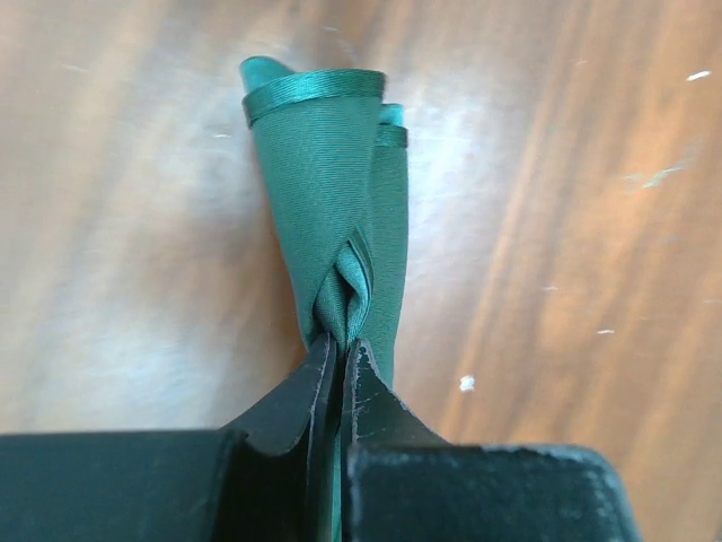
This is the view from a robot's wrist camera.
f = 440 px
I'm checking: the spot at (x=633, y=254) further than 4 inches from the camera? Yes.
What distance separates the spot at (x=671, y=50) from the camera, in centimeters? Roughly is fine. 24 centimeters.
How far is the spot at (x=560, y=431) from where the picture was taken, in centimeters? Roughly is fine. 25 centimeters.
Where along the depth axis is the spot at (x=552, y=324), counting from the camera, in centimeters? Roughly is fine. 24 centimeters.
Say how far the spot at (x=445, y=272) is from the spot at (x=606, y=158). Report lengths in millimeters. 111 millimeters.
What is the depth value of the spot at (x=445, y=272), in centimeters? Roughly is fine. 22 centimeters.
